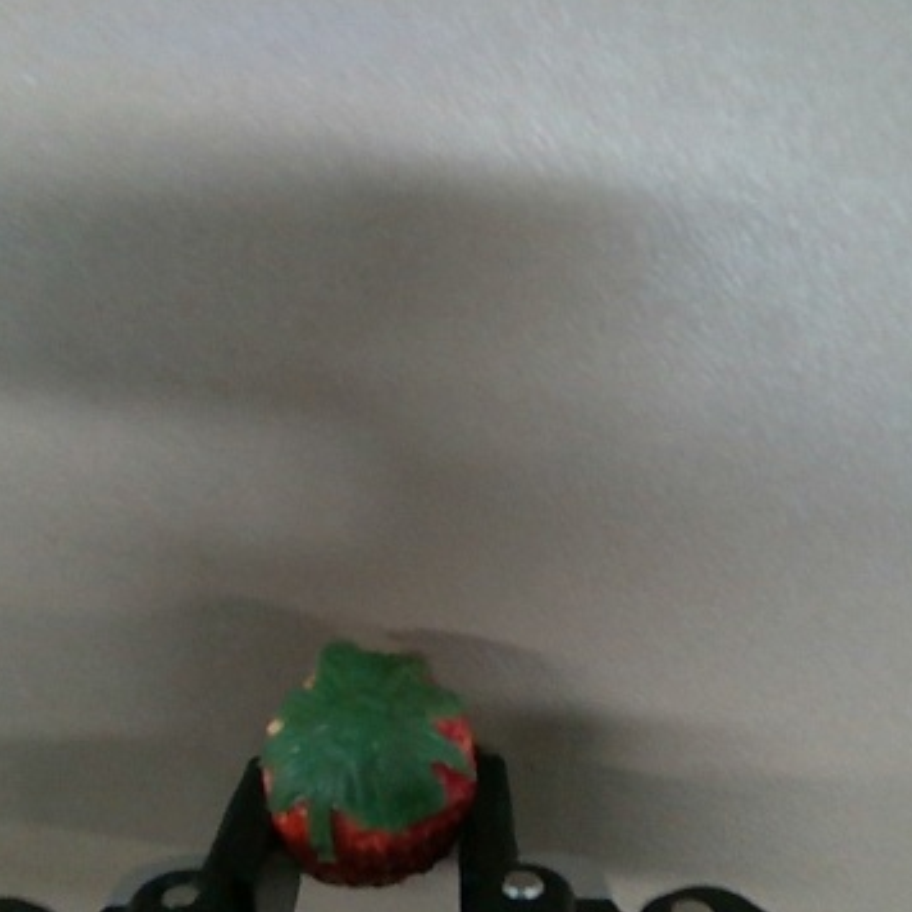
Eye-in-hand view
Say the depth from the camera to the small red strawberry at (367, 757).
The depth is 5.2 in.
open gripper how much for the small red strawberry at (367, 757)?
1.2 in, roughly.
